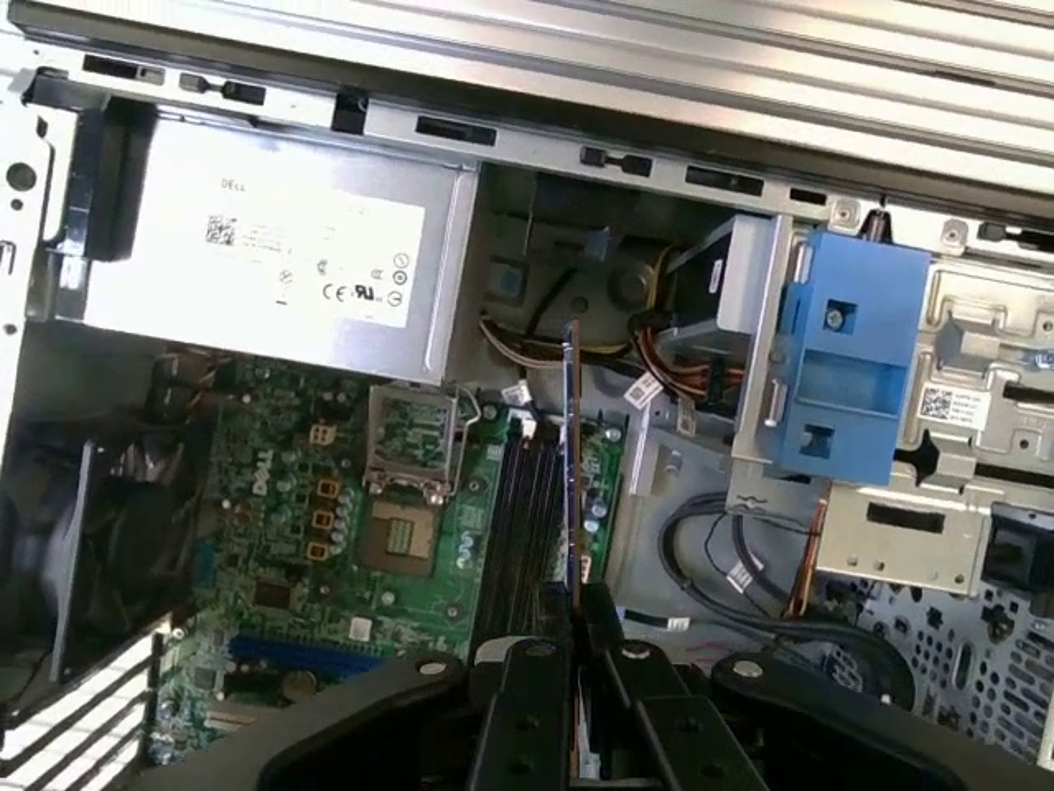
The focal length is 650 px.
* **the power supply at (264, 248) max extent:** 11.4 cm
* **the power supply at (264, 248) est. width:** 7.5 cm
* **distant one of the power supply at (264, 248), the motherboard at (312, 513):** The motherboard
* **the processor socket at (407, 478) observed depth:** 37.0 cm
